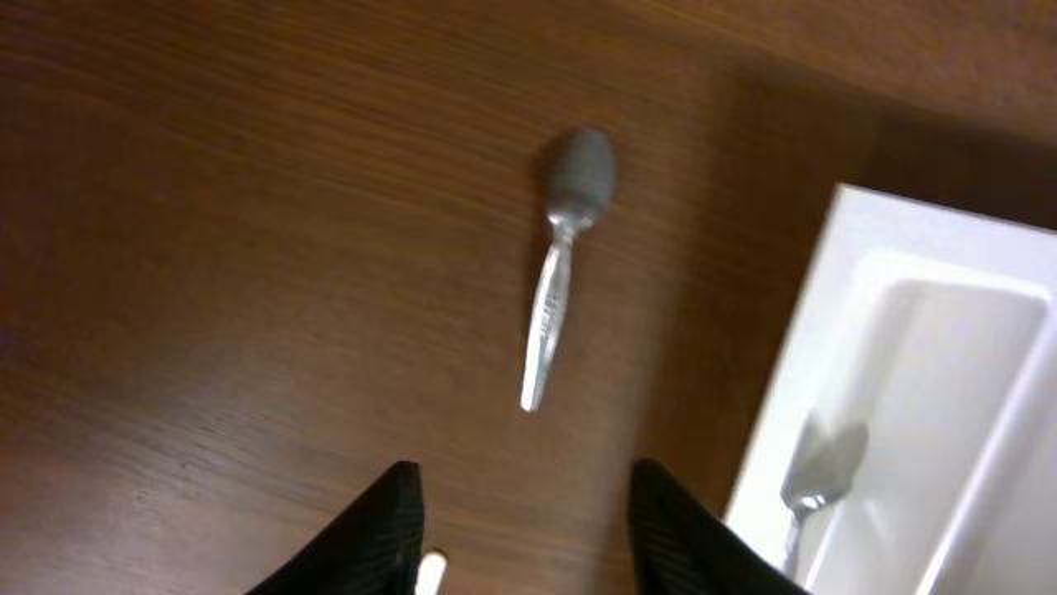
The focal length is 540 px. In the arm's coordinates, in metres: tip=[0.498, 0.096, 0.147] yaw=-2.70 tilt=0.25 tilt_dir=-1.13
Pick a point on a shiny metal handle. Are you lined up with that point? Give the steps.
Shiny metal handle: pixel (552, 290)
Where the gripper would land: (528, 302)
Offset right in the picture ≈ 0.011 m
Offset up in the picture ≈ 0.007 m
Picture right, in the arm's axes = (cos(yaw), sin(yaw)) = (cos(-2.70), sin(-2.70)) = (-0.904, -0.427)
Picture up, in the arm's axes = (-sin(yaw), cos(yaw)) = (0.427, -0.904)
Move = offset right · picture right + offset up · picture up = 0.011 · (-0.904, -0.427) + 0.007 · (0.427, -0.904) = (-0.007, -0.011) m
Goal = tip + move = (0.498, 0.096) + (-0.007, -0.011) = (0.491, 0.085) m
Length of the move = √((-0.007)² + (-0.011)²) = 0.013 m
Lined up (within 0.02 m)? 0.013 < 0.02, so yes
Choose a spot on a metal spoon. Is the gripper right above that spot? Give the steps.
Metal spoon: pixel (585, 167)
Where the gripper would land: (528, 302)
Offset right in the picture ≈ 0.023 m
Offset up in the picture ≈ 0.060 m
Picture right, in the arm's axes = (cos(yaw), sin(yaw)) = (cos(-2.70), sin(-2.70)) = (-0.904, -0.427)
Picture up, in the arm's axes = (-sin(yaw), cos(yaw)) = (0.427, -0.904)
Move = offset right · picture right + offset up · picture up = 0.023 · (-0.904, -0.427) + 0.060 · (0.427, -0.904) = (0.005, -0.064) m
Goal = tip + move = (0.498, 0.096) + (0.005, -0.064) = (0.503, 0.032) m
Length of the move = √(0.005² + (-0.064)²) = 0.064 m
Lined up (within 0.02 m)? 0.064 ≥ 0.02, so no
